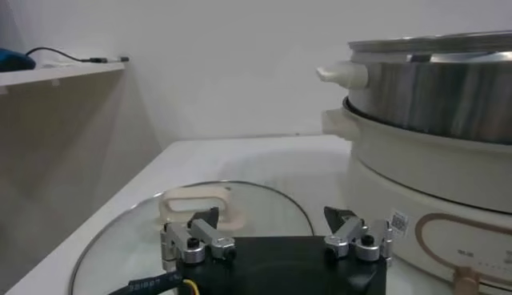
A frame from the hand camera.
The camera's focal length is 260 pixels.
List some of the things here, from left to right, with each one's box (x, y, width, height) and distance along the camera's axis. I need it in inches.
- glass pot lid: [68, 181, 246, 114], 13.0 in
- white electric cooker: [318, 32, 194, 262], 8.2 in
- stainless steel steamer pot: [318, 31, 194, 113], 7.5 in

